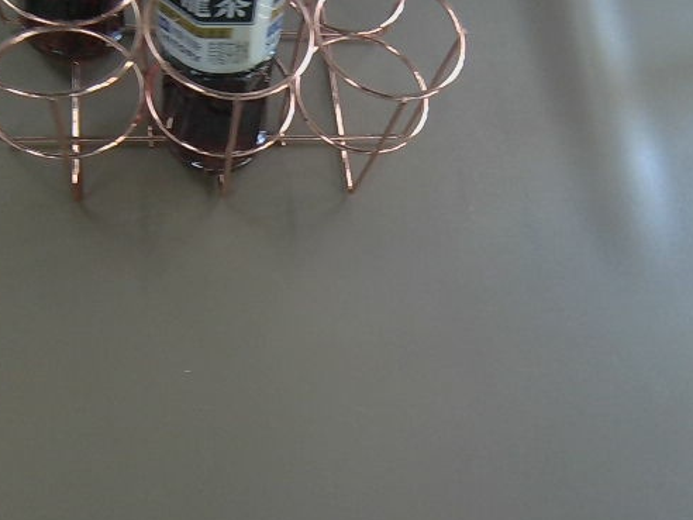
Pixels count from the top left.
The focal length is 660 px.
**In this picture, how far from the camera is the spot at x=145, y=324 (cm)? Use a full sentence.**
The estimated depth of the spot at x=145, y=324 from the camera is 38.7 cm.

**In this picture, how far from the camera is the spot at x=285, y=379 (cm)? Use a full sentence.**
The estimated depth of the spot at x=285, y=379 from the camera is 39.6 cm.

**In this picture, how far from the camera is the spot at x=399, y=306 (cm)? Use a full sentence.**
The estimated depth of the spot at x=399, y=306 from the camera is 43.2 cm.

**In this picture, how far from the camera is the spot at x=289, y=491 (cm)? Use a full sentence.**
The estimated depth of the spot at x=289, y=491 from the camera is 37.5 cm.

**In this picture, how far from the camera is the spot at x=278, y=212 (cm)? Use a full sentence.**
The estimated depth of the spot at x=278, y=212 from the camera is 43.3 cm.

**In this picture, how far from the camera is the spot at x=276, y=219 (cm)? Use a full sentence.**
The estimated depth of the spot at x=276, y=219 from the camera is 43.2 cm.

